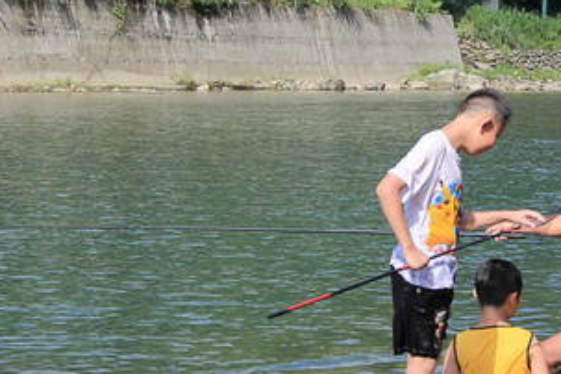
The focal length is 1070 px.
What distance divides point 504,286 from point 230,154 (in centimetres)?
1245

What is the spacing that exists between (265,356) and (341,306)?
4.98ft

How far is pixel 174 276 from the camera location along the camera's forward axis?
9.20 m

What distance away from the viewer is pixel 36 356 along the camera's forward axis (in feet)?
22.7

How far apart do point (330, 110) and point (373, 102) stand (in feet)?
13.4

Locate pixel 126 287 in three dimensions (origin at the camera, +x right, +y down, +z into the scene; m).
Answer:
(-1.23, 0.81, 8.80)

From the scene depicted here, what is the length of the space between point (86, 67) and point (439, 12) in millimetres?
19974

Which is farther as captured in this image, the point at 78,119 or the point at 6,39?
the point at 6,39

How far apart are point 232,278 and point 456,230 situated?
14.8 ft

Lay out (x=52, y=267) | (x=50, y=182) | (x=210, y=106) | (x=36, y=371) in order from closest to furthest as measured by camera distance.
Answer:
1. (x=36, y=371)
2. (x=52, y=267)
3. (x=50, y=182)
4. (x=210, y=106)

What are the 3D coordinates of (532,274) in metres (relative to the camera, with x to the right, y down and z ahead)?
(2.26, 0.79, 9.44)

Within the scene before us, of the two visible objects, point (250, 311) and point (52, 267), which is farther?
point (52, 267)

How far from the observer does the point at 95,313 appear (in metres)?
7.96

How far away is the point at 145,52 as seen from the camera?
35.6 m

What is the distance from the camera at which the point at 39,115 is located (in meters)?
23.8

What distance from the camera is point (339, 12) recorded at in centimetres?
4200

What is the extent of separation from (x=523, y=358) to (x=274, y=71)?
1353 inches

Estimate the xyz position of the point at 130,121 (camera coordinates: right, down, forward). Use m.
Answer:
(-3.19, -1.41, 23.27)

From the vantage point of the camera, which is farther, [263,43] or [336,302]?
[263,43]

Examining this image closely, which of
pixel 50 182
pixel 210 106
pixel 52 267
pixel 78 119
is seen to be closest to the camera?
pixel 52 267

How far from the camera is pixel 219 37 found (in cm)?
3754

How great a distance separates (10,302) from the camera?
8.25 metres

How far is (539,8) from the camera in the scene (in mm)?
61343
